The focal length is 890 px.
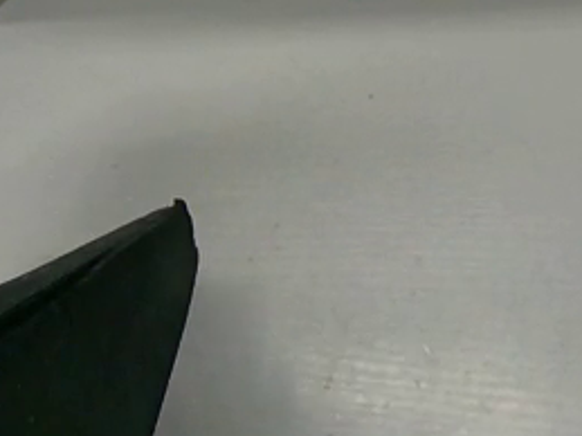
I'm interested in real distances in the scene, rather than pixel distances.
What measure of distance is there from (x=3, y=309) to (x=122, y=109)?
0.39 m

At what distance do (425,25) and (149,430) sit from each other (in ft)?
1.06

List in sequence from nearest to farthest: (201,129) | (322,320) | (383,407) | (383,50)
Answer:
(383,407), (322,320), (383,50), (201,129)

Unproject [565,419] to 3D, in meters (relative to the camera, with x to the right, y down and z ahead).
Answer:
(0.104, 0.077, 0.333)

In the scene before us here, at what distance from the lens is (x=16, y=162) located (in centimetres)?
50.9

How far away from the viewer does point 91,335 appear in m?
0.12

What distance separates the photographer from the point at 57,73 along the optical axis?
52.3 centimetres

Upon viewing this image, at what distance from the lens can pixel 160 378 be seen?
0.479 ft

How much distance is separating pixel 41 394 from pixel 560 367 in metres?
0.27

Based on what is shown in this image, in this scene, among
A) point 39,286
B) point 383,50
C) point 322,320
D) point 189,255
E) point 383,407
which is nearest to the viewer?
point 39,286

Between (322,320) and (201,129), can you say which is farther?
(201,129)

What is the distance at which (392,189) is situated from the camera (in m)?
0.40

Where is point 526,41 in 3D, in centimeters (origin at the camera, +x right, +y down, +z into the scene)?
(11.0, -8.3, 40.1)

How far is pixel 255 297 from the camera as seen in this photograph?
1.356 ft

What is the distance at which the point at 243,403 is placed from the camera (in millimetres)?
396

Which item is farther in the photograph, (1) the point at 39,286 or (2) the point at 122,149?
(2) the point at 122,149

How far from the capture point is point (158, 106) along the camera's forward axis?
483 mm

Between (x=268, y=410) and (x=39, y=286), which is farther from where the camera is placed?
(x=268, y=410)

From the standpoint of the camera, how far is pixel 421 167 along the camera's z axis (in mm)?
401

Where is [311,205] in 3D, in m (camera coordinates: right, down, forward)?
(0.010, -0.006, 0.419)

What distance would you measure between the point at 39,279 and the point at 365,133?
31.4 cm

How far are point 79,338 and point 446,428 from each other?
10.20 inches
